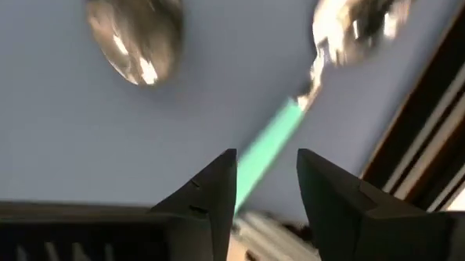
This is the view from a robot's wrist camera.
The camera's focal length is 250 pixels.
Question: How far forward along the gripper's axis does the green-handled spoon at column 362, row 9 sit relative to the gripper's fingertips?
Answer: 0.039m

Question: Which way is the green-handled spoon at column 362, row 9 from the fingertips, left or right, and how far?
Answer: 0.044m to the right

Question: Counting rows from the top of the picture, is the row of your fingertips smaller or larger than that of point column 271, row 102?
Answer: larger

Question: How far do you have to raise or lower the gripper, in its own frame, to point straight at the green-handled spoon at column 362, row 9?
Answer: 0.063m up

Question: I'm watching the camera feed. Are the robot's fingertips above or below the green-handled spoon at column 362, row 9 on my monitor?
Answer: below

